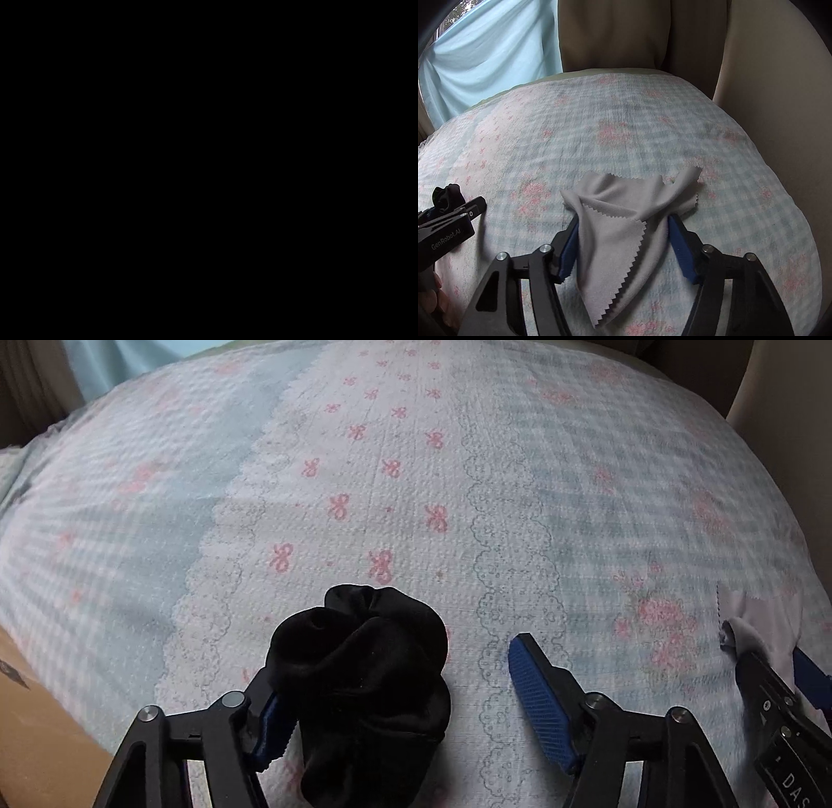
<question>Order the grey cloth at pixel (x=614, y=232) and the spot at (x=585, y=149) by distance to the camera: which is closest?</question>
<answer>The grey cloth at pixel (x=614, y=232) sits closer.</answer>
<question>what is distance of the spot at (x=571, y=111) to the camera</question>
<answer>Looks like 9.3 in.</answer>
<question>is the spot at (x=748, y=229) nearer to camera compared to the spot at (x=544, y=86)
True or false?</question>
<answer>True</answer>
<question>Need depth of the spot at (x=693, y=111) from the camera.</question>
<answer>The spot at (x=693, y=111) sits about 9.3 in away.</answer>
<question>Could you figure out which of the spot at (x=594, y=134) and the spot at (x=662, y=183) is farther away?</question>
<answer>The spot at (x=594, y=134) is further.</answer>
